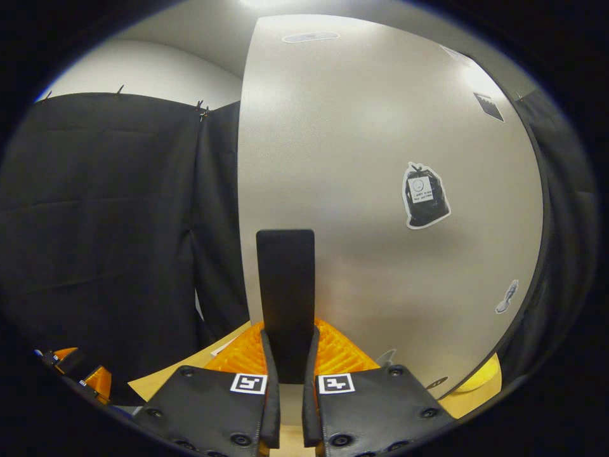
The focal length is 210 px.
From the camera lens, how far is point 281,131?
148mm

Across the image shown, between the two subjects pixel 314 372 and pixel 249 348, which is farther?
pixel 249 348

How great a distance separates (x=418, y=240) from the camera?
0.138 meters

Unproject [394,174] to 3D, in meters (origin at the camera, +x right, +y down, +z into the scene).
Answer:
(0.069, -0.047, 0.138)

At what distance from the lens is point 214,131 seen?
26.96 inches

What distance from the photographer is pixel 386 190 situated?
14.0 cm

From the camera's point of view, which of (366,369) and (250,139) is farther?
(250,139)

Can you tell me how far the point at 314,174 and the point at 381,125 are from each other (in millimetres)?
74

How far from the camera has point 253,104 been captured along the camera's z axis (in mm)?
149

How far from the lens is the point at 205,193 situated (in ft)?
2.243

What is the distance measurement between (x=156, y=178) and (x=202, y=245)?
0.357 meters

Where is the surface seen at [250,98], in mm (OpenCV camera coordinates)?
(-48, -139, 149)

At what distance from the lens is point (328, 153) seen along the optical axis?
0.144 metres

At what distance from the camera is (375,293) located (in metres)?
0.148

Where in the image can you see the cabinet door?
[366,158]

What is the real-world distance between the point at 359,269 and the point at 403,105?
164 mm

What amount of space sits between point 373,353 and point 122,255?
31.20 inches

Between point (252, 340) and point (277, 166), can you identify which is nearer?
point (252, 340)
